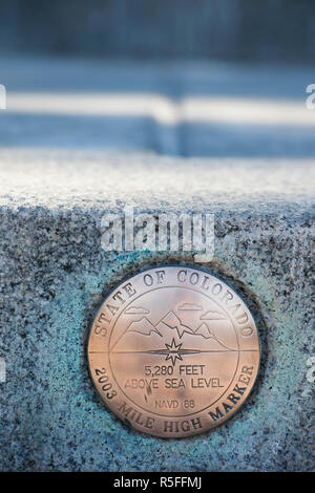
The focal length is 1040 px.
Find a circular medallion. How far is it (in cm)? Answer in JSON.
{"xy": [174, 351], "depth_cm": 54.9}
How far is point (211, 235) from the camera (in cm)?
54.8
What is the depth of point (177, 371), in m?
0.550
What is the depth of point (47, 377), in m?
0.553
